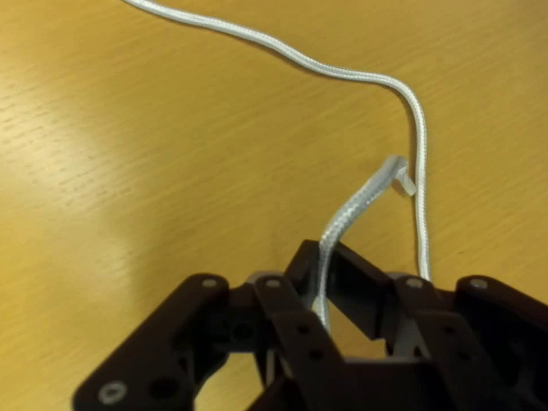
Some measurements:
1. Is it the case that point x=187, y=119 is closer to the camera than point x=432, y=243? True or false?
true
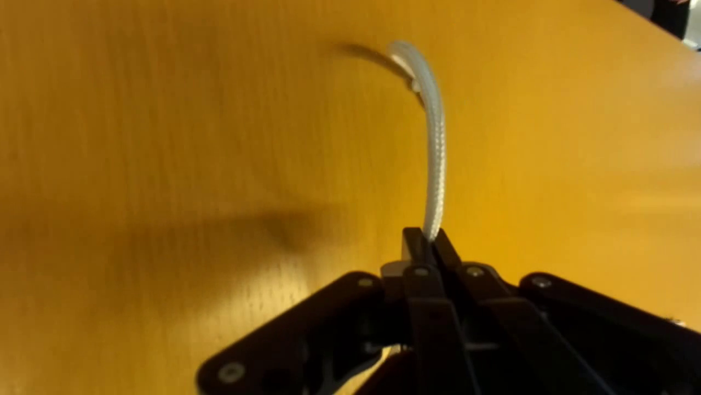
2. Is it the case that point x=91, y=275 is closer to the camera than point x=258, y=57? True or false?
true
